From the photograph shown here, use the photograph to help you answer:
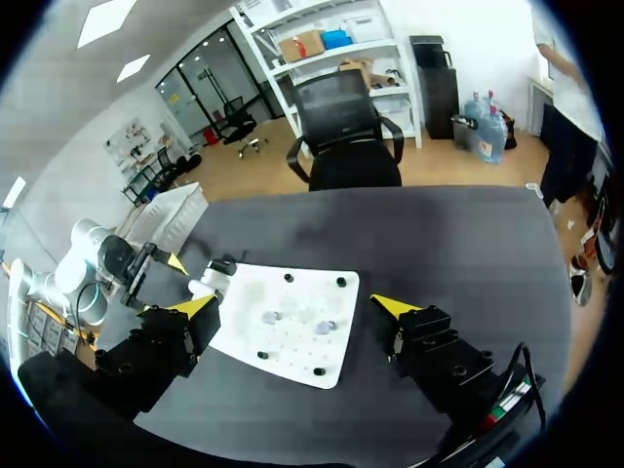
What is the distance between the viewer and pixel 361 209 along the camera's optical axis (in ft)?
1.154

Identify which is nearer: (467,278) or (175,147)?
(467,278)

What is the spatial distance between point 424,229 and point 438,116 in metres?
1.826

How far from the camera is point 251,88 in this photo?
121.98 inches

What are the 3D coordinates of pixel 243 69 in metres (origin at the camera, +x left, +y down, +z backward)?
(1.025, -2.823, -2.798)

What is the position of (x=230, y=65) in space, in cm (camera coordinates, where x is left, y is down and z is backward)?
(127.2, -293.9, -274.1)

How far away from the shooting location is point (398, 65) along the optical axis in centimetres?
127.4

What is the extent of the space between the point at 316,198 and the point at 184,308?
35.9 centimetres

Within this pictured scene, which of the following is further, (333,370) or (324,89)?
(324,89)

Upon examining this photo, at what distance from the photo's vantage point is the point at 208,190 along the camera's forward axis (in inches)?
102.74

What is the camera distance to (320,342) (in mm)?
225

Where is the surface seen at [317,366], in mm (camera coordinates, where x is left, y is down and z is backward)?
(-20, 165, -205)

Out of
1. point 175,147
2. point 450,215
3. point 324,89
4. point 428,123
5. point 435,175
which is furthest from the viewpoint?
point 175,147

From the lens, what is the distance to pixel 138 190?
9.673ft

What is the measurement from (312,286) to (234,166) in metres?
2.846

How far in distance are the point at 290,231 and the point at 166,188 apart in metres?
3.395

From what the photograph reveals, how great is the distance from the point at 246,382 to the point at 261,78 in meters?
3.977

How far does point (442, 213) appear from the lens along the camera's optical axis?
276 mm

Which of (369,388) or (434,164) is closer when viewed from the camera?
(369,388)

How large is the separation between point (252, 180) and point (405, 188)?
2.099 metres

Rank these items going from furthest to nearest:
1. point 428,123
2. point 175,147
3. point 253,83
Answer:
point 175,147
point 253,83
point 428,123

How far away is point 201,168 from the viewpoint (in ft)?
11.348

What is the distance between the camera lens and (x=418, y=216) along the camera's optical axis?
292 mm
